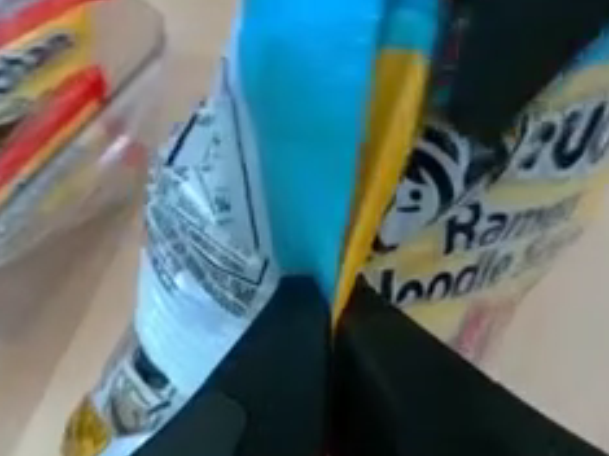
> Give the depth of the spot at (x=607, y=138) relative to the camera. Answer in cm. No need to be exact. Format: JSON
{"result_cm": 13}
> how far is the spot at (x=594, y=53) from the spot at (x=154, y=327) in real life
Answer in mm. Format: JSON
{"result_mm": 77}
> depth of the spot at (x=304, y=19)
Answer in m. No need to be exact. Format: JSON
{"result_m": 0.09}
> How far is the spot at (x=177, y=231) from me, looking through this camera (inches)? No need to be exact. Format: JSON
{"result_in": 5}
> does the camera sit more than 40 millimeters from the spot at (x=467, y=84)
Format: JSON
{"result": true}
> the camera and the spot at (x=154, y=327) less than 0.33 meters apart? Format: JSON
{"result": true}
